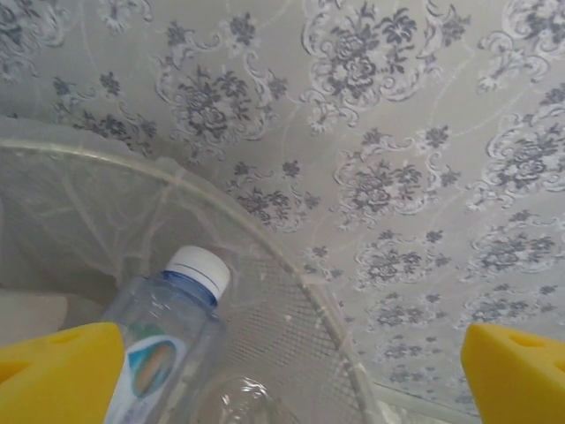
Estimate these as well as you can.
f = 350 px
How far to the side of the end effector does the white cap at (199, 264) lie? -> My estimate is 5 centimeters to the left.
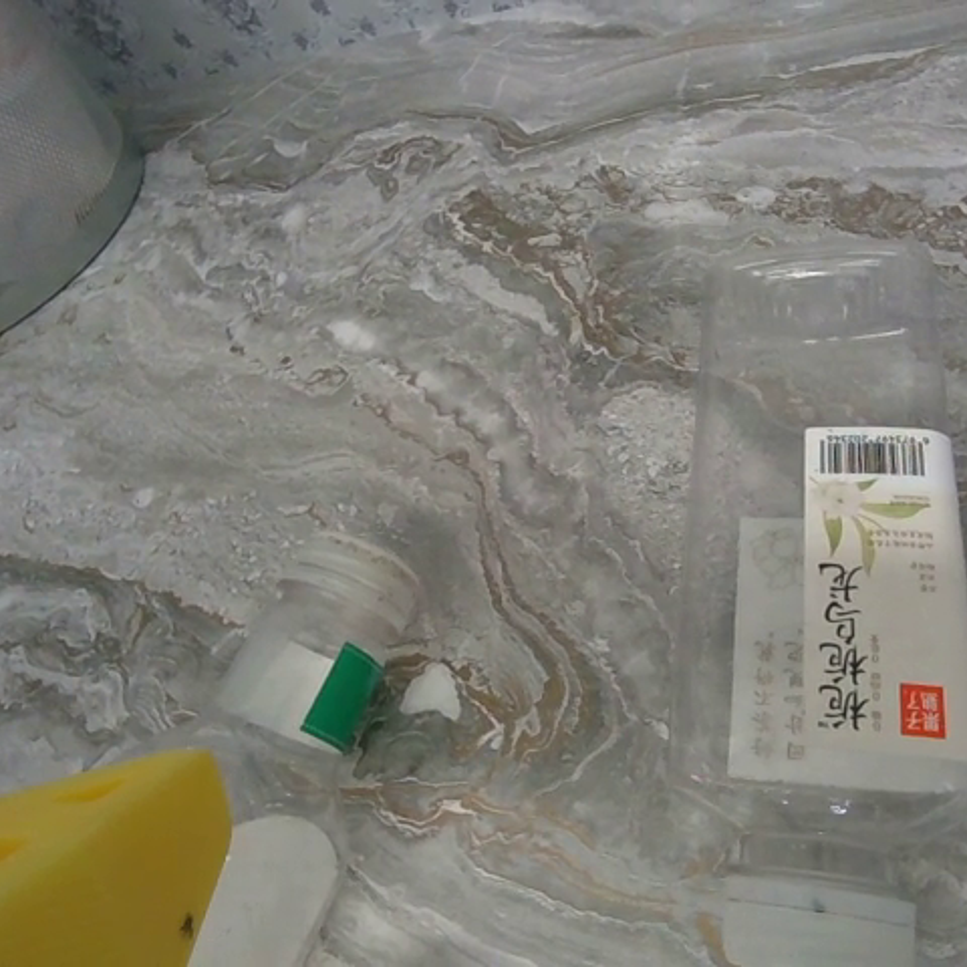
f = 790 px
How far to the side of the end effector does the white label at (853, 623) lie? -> My estimate is 6 centimeters to the right.
